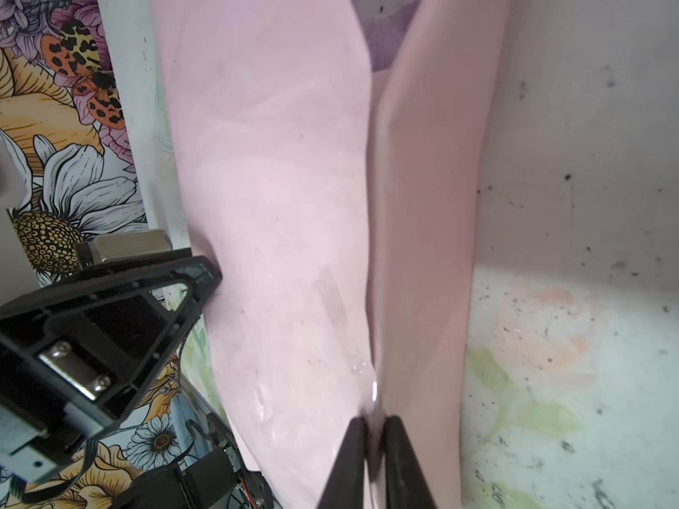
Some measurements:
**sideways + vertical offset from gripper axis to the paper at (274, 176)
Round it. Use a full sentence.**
Aligning the claw with the paper at (274, 176) in the gripper frame takes 3 centimeters to the left and 7 centimeters up.

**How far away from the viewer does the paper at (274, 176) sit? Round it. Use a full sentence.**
Looking through the camera, the paper at (274, 176) is about 8 centimeters away.

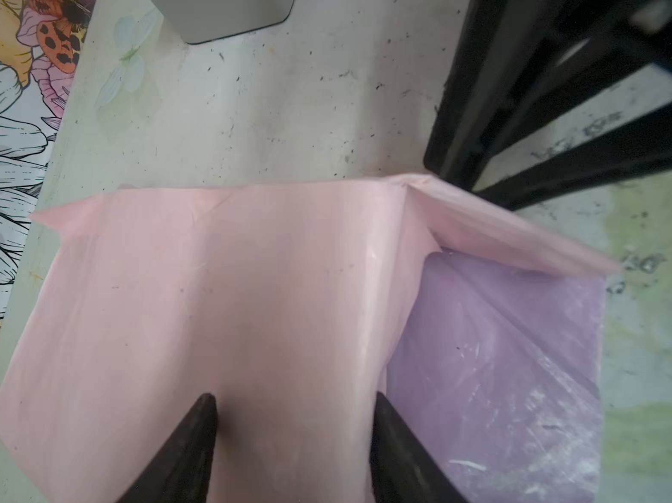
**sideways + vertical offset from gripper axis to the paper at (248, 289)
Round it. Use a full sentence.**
Aligning the claw with the paper at (248, 289) in the gripper frame takes 1 centimeter to the left and 3 centimeters up.

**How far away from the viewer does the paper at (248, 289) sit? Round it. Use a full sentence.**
Looking through the camera, the paper at (248, 289) is about 10 centimeters away.

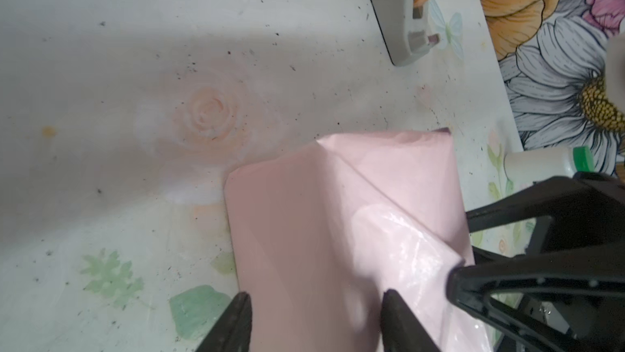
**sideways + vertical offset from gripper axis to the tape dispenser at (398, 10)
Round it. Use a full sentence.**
Aligning the claw with the tape dispenser at (398, 10) in the gripper frame takes 10 centimeters to the right and 8 centimeters up.

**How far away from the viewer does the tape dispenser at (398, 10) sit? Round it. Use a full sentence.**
Looking through the camera, the tape dispenser at (398, 10) is about 32 centimeters away.

